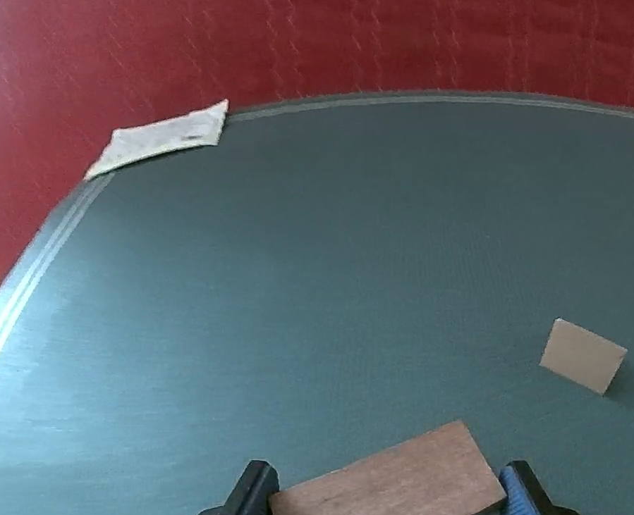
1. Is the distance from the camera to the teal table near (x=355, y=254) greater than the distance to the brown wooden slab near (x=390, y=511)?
yes
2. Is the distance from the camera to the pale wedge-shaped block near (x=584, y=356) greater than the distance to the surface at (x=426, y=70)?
no
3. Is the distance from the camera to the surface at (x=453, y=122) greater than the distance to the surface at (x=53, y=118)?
no
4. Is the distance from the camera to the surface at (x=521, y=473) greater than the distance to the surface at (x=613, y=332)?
no
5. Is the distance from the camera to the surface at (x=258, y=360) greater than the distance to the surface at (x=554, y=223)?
no
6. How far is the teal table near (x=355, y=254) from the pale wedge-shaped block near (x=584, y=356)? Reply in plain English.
The pale wedge-shaped block near (x=584, y=356) lies at a distance from the teal table near (x=355, y=254) of about 14.2 centimetres.
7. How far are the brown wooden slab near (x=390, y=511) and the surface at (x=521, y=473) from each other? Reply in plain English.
Straight-line distance, the brown wooden slab near (x=390, y=511) to the surface at (x=521, y=473): 3.6 centimetres.
